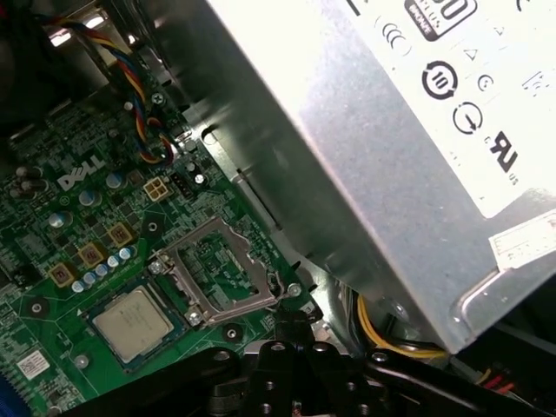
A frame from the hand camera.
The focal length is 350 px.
how far away is the white label at <439, 113> from the camera in this shot
roughly 59 mm

how far away is the cpu at <133, 324> from the camera in this shot
roughly 185 mm

how far away is the spot at <363, 367> from the camera in this shot
roughly 104 mm

how far away is the spot at <141, 19> from the camera in this shot
roughly 150 mm

how far away is the spot at <120, 19> from the camera in this shot
roughly 167 mm

how far away is the spot at <270, 226> from the camera in this shot
roughly 206 mm

